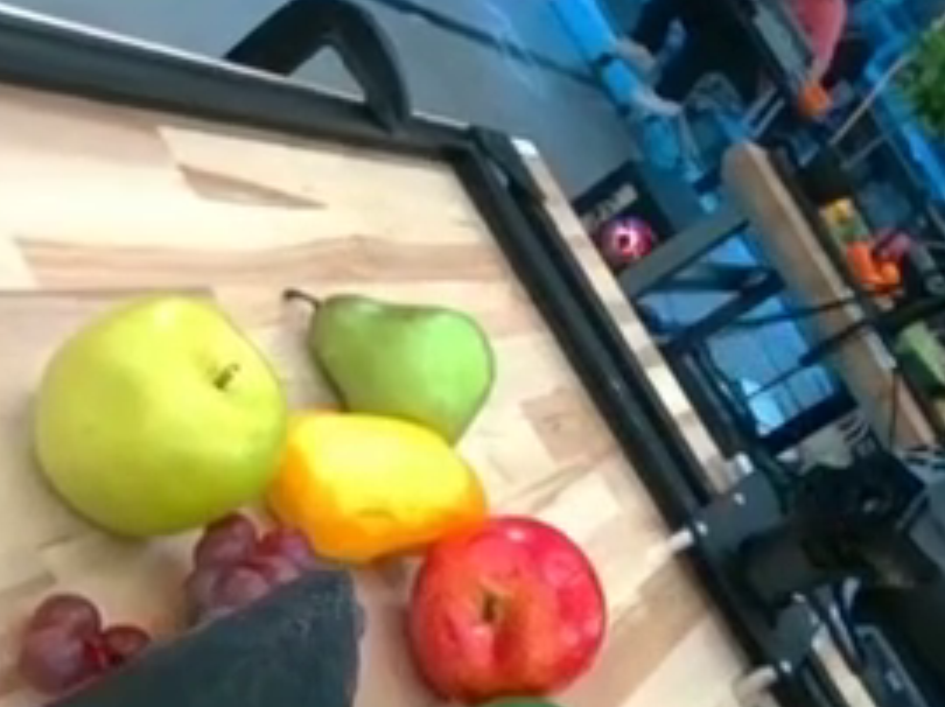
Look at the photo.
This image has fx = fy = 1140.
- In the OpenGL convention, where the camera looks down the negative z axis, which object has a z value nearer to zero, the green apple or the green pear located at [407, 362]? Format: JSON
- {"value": "the green apple"}
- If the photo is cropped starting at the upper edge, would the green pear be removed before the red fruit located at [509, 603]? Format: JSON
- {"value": "yes"}
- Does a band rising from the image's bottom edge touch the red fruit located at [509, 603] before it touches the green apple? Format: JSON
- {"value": "yes"}
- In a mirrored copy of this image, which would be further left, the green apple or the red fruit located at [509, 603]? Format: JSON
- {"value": "the red fruit"}
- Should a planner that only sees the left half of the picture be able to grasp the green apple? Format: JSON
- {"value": "yes"}
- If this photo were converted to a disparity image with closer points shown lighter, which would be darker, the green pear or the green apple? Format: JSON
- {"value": "the green pear"}
